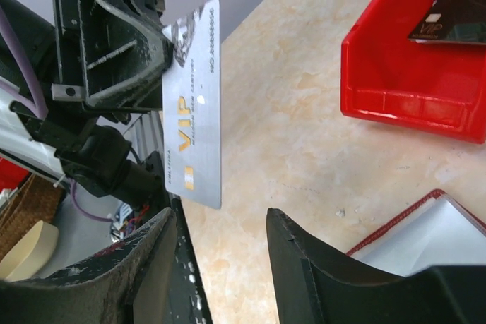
A gripper heading camera-right to come level with the dark card located at x=461, y=21 halts here. Which error is this, stopped short or overshot?
Answer: stopped short
Suppose the lens faces north horizontally: is the red box located at x=419, y=106 more to the east or west of the image centre?
Answer: east
